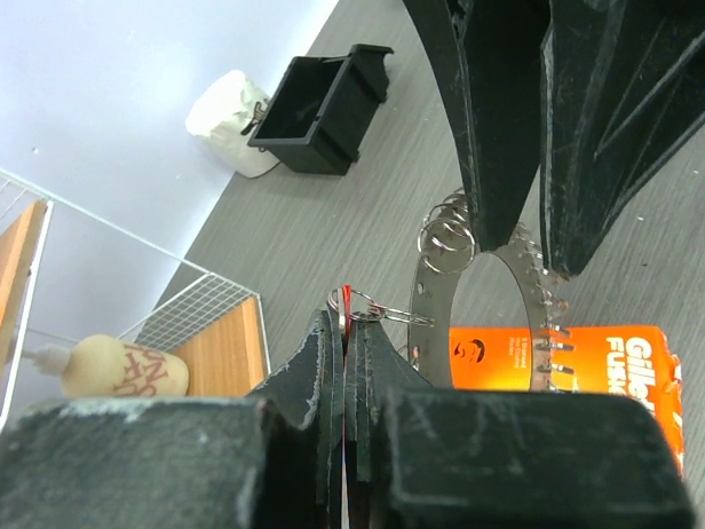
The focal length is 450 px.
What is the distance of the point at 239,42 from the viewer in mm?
695

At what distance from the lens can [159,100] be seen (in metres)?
0.64

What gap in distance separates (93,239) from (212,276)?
9.86 inches

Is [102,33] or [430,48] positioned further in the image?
[102,33]

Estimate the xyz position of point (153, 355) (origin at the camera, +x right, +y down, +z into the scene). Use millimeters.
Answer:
(-229, 105, 518)

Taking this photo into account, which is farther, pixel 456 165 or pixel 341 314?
pixel 456 165

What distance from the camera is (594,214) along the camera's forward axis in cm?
12.9

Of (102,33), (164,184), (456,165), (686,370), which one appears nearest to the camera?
(686,370)

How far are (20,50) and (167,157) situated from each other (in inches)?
8.00

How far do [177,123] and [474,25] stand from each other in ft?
2.05

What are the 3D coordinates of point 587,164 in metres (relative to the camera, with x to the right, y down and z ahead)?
(0.063, -0.027, 0.119)

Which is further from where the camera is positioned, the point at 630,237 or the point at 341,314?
the point at 630,237

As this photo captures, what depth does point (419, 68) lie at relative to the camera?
559 millimetres

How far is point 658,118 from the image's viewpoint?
12.8 cm

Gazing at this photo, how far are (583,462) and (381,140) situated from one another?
0.54m

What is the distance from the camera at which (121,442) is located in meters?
0.03

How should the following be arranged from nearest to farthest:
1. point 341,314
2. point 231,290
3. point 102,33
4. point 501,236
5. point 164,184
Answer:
point 341,314 → point 501,236 → point 231,290 → point 102,33 → point 164,184

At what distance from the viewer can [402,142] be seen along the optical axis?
519 millimetres

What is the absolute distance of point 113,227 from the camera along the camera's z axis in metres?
0.63

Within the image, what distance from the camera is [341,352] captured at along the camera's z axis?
106mm

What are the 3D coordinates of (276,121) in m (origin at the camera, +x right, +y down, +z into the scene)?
(-0.100, -0.188, 0.593)

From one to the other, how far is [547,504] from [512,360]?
31.3 cm

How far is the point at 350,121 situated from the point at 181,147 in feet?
0.95
